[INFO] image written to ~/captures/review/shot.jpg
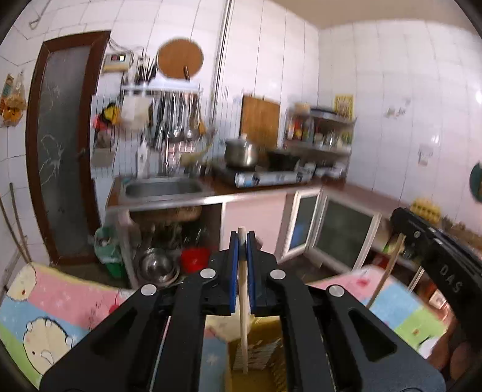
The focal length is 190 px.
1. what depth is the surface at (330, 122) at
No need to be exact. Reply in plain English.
In camera coordinates, the surface at (330, 122) has a depth of 1.8 m.
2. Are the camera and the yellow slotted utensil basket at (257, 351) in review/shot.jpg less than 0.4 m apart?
yep
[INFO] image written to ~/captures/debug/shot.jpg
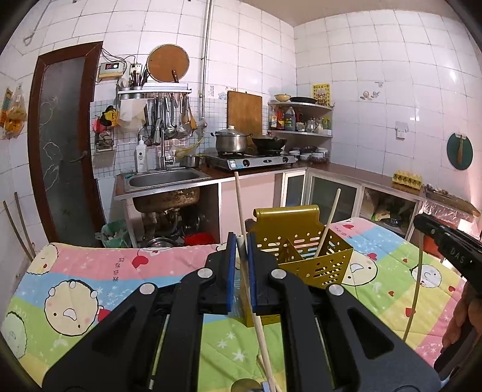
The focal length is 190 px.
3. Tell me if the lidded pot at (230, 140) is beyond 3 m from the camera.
nope
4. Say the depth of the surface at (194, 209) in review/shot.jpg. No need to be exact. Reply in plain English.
In camera coordinates, the surface at (194, 209) in review/shot.jpg has a depth of 1.0 m.
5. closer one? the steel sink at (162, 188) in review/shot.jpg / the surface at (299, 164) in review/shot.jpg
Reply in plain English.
Weighing the steel sink at (162, 188) in review/shot.jpg against the surface at (299, 164) in review/shot.jpg for camera distance, the nearer is the steel sink at (162, 188) in review/shot.jpg.
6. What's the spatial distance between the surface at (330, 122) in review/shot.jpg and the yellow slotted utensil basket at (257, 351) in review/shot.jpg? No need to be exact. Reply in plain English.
The straight-line distance between the surface at (330, 122) in review/shot.jpg and the yellow slotted utensil basket at (257, 351) in review/shot.jpg is 2.1 m.
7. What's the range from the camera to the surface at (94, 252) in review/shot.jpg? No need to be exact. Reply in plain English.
The surface at (94, 252) in review/shot.jpg has a depth from the camera of 1.2 m.
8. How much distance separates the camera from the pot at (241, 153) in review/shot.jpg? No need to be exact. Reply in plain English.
Looking through the camera, the pot at (241, 153) in review/shot.jpg is about 1.2 m away.
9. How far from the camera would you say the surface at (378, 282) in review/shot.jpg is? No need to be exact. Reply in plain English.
The distance between the camera and the surface at (378, 282) in review/shot.jpg comes out to 0.4 m.
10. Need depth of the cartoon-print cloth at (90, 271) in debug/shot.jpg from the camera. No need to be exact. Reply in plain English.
The cartoon-print cloth at (90, 271) in debug/shot.jpg lies at roughly 0.3 m from the camera.
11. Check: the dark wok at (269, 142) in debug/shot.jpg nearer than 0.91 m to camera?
nope
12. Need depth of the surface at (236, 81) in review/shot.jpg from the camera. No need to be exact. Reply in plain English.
The picture puts the surface at (236, 81) in review/shot.jpg at a depth of 1.4 m.
